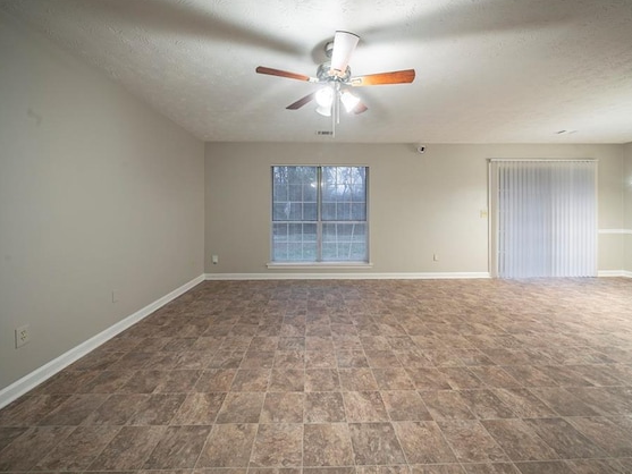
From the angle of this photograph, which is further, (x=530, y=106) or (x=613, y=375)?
(x=530, y=106)

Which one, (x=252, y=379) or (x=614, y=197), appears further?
(x=614, y=197)

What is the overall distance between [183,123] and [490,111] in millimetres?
4171

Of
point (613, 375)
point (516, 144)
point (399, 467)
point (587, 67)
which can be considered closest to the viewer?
point (399, 467)

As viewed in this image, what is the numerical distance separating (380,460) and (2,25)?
3.40 metres

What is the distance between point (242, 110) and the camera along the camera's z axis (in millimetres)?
3367

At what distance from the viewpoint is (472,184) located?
493cm

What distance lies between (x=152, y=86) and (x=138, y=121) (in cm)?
51

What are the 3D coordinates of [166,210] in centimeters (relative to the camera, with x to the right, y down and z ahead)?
(-203, -36, 367)

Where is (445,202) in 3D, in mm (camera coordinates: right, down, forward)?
(2446, -653, 4964)

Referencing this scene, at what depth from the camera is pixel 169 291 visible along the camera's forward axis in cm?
378

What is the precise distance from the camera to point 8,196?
1767 millimetres

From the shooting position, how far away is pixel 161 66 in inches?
94.2

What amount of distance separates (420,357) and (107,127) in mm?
3565

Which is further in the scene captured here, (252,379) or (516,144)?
(516,144)

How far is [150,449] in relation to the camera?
140cm

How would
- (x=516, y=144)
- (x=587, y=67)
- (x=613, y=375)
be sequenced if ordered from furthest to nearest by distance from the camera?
(x=516, y=144), (x=587, y=67), (x=613, y=375)

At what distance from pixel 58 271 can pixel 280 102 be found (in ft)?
8.61

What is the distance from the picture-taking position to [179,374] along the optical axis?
205cm

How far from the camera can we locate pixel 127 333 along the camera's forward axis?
2.73 metres

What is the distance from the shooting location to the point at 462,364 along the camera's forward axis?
83.9 inches

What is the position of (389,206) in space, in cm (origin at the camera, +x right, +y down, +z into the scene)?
(140, -57, 498)

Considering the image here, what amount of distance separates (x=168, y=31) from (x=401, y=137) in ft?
11.9
